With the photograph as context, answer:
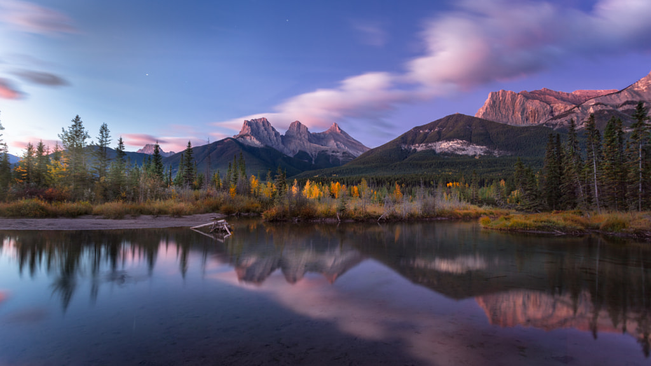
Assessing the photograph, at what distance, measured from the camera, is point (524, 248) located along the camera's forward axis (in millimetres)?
18641

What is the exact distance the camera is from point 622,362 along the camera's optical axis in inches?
223

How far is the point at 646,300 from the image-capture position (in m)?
9.22

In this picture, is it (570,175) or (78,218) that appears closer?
(78,218)

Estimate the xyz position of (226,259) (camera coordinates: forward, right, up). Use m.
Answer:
(14.55, -4.84, -3.73)

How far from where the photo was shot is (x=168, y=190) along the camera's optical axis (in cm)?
4178

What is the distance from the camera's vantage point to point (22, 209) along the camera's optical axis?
25.6 metres

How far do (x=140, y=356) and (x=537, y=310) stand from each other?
32.0 ft

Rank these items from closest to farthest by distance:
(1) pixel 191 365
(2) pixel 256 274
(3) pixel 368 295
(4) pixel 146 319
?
(1) pixel 191 365 < (4) pixel 146 319 < (3) pixel 368 295 < (2) pixel 256 274

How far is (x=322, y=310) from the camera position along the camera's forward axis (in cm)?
825

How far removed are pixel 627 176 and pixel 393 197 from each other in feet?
131

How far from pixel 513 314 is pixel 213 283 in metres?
9.43

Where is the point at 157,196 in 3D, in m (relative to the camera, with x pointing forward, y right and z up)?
(38.56, -21.61, -1.68)

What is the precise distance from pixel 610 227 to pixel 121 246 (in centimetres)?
3756

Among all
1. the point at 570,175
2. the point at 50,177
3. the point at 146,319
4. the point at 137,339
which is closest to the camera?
the point at 137,339

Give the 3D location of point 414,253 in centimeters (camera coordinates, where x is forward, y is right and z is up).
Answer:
(1714, 508, -406)

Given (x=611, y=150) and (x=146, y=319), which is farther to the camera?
(x=611, y=150)

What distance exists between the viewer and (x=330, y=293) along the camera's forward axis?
32.4ft

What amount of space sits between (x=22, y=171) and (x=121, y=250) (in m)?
30.1

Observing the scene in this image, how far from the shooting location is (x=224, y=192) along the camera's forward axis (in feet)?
148

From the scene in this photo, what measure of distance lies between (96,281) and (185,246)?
732cm

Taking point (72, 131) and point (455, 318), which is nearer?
point (455, 318)

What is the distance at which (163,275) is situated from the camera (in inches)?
458
